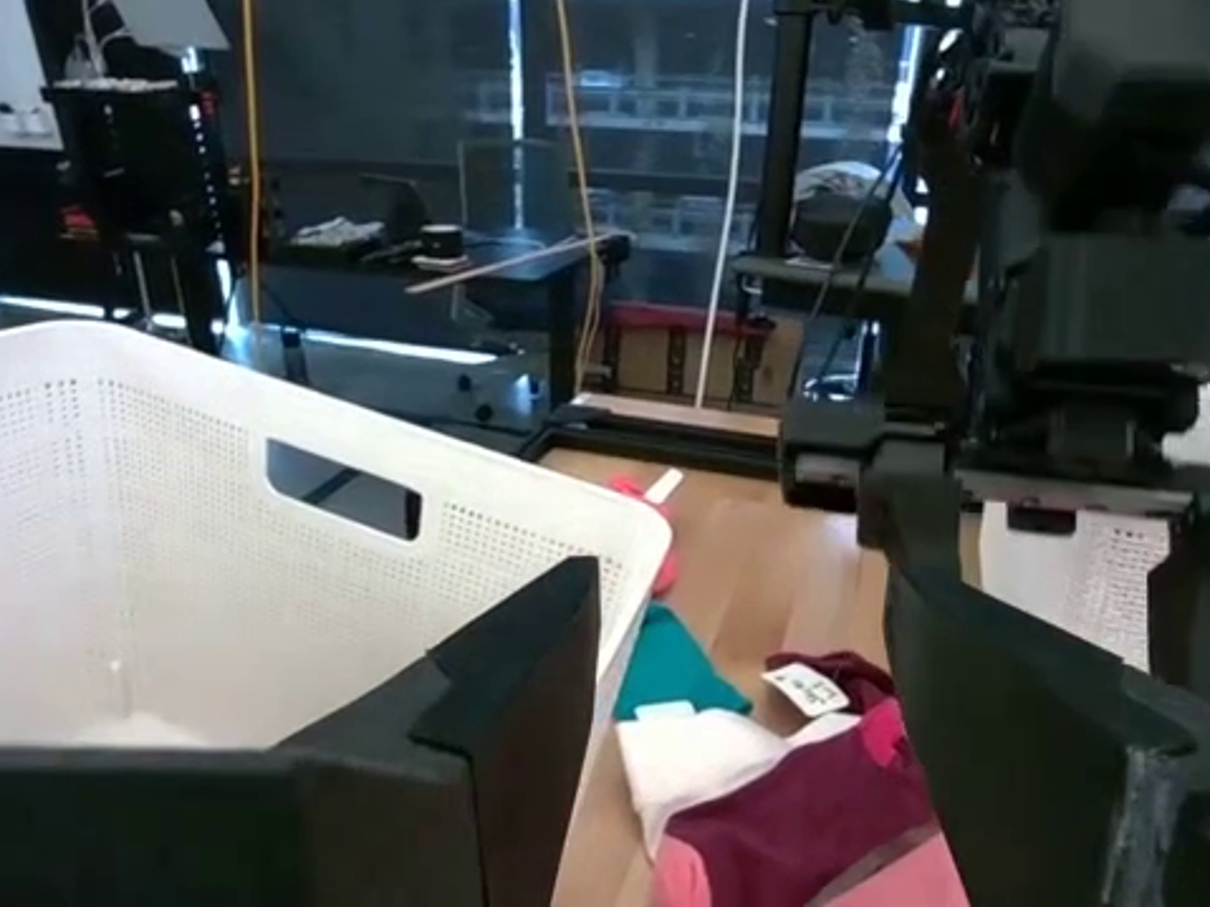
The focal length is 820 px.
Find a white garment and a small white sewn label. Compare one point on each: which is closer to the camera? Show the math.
White garment: pixel (695, 756), depth ~ 45.2 cm
Small white sewn label: pixel (802, 683), depth ~ 51.3 cm
Compare the depths: 45.2 < 51.3
Closer to the camera: white garment
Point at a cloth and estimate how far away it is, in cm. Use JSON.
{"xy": [673, 675], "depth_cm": 53.6}
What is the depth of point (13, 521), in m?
0.365
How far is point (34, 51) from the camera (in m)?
3.211
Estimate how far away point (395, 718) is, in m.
0.064
